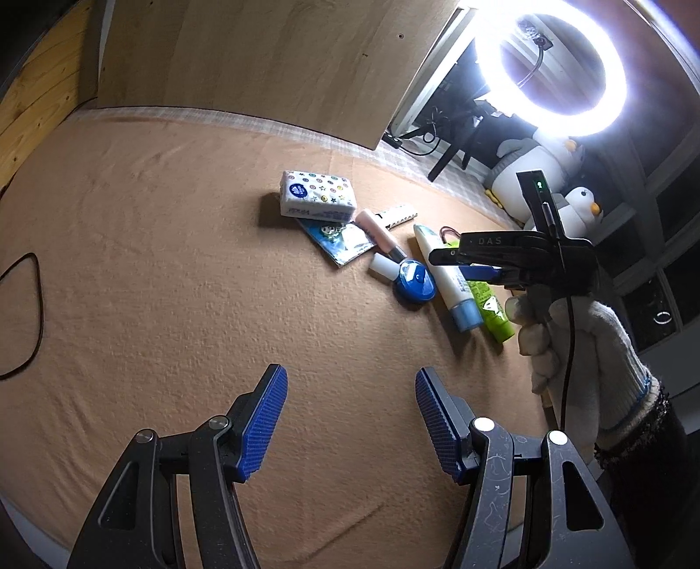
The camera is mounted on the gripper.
(1) Which one's further back, the spot at (x=484, y=358) or the spot at (x=414, y=479)?
Solution: spot at (x=484, y=358)
(2) Is the separation between the spot at (x=501, y=149) and the camera under 30 centimetres? Yes or no?
Solution: no
(3) Tell me the distance between the spot at (x=414, y=479) and the spot at (x=229, y=381). Use centimetres. Digits only.
Solution: 17.7
(4) What's the z-distance of the spot at (x=549, y=365) from the camera? Use centimetres. Digits only.
Solution: 17.9
(5) Nearer to camera: the spot at (x=421, y=173), or the spot at (x=481, y=423)?
Solution: spot at (x=481, y=423)
(6) For this image, determine the depth of the spot at (x=229, y=381). Use centimetres. Digits only.
Solution: 17.9
(7) how far the spot at (x=501, y=149) from the spot at (x=484, y=358)
Use centimetres. Digits only.
Solution: 48.5
